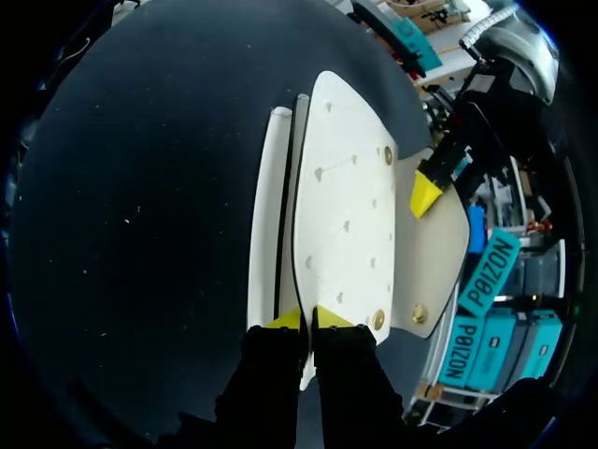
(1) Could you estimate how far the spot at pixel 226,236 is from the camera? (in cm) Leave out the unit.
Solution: 11.8
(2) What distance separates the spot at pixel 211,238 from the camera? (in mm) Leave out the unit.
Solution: 112
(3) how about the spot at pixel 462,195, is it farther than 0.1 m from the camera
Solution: yes
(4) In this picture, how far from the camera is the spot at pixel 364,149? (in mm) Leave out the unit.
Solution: 152
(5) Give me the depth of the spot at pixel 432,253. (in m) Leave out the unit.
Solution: 0.154
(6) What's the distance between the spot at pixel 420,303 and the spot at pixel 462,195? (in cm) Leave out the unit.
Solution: 10.4
